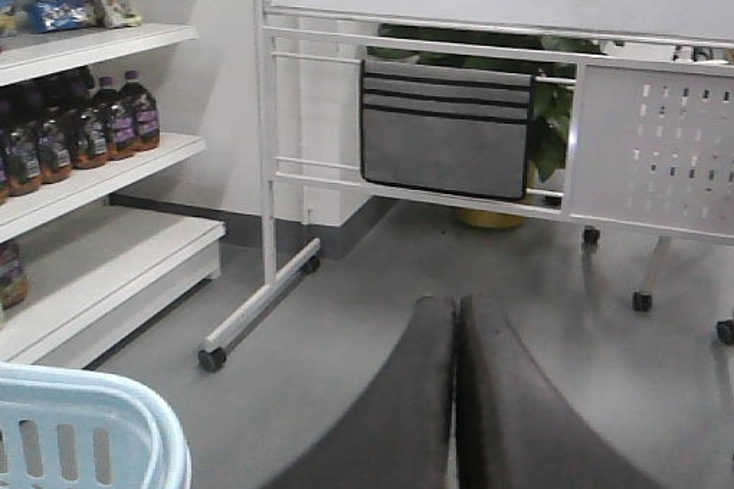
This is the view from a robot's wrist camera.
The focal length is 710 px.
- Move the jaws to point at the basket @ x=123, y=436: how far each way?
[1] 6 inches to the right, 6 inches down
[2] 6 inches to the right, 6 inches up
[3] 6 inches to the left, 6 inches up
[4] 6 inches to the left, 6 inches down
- [4] 6 inches to the left, 6 inches down
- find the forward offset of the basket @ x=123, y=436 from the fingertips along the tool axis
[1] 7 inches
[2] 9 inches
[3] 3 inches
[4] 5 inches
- [1] 7 inches
